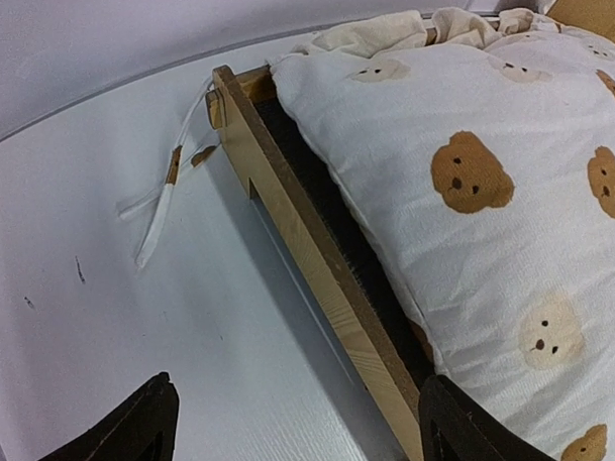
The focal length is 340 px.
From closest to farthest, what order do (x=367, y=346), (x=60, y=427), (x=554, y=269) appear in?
(x=554, y=269) < (x=367, y=346) < (x=60, y=427)

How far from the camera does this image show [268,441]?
0.23m

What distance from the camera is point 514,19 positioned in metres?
0.30

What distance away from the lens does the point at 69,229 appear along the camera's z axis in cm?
26.2

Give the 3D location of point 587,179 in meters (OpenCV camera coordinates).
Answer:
(0.136, -0.024, 0.127)

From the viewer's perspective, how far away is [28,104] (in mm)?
268

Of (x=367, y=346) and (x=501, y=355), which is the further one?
(x=367, y=346)

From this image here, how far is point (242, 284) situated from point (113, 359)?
0.418 ft

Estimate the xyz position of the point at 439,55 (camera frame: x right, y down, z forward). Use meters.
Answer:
(0.076, -0.099, 0.169)

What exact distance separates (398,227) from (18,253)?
13.02 inches

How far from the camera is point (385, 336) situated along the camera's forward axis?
170 millimetres

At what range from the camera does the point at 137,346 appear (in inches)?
9.57

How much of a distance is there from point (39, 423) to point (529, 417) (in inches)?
14.12

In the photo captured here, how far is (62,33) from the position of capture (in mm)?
226

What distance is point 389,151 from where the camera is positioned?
158 millimetres

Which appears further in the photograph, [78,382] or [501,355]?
[78,382]

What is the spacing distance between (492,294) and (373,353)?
0.230ft

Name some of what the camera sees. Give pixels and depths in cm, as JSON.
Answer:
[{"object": "cushion", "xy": [493, 188], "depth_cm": 13.8}, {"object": "plywood end rail", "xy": [311, 251], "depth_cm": 19.1}]
